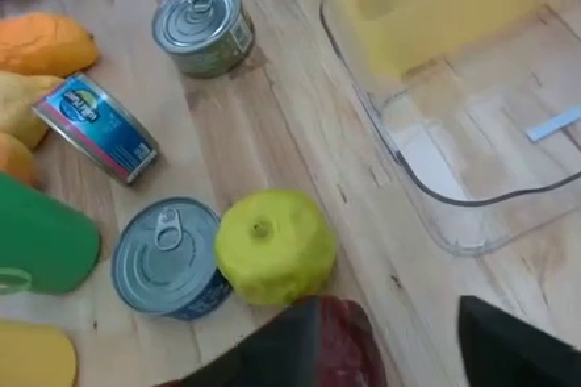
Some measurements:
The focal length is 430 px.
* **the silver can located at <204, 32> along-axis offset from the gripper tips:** 310 millimeters.
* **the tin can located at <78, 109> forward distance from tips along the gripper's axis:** 219 millimeters.
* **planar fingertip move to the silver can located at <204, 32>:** 136 millimeters left; 94 millimeters up.
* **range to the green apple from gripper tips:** 149 millimeters.
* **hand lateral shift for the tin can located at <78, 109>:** 203 millimeters left.
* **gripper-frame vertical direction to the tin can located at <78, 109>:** Up.
